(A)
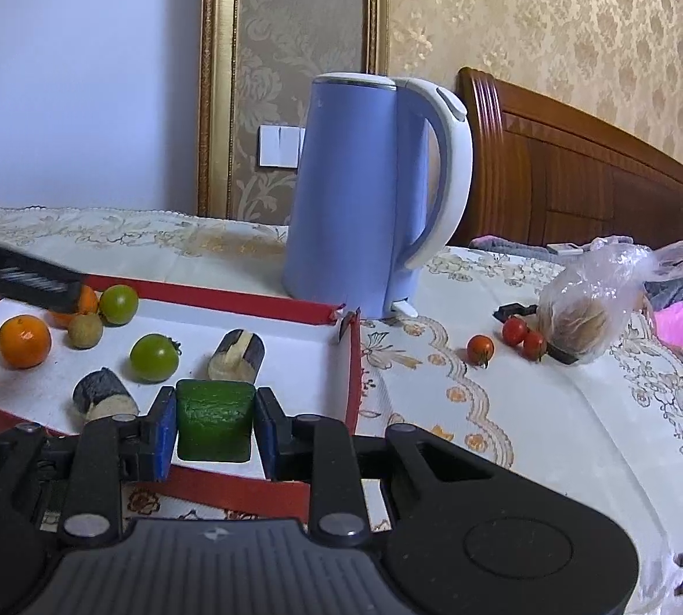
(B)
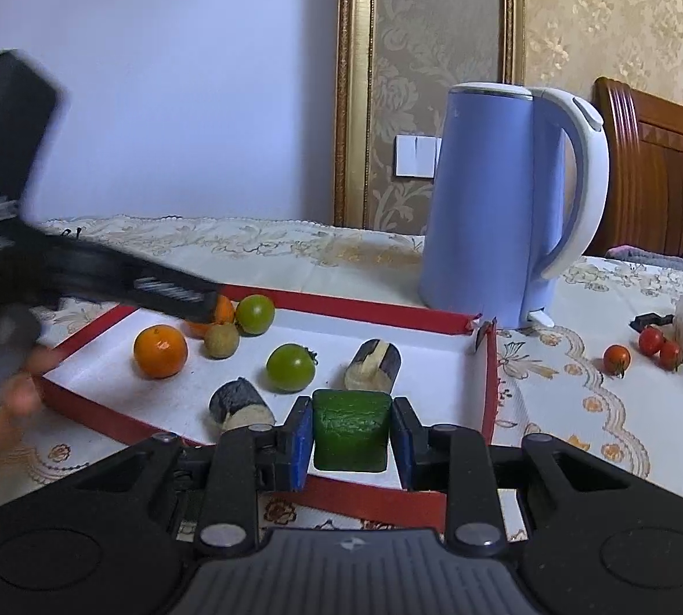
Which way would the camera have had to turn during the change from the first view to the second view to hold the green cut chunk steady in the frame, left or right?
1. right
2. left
1
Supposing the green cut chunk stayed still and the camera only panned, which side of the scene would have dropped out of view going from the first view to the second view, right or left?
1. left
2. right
2
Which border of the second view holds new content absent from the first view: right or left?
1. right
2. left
2
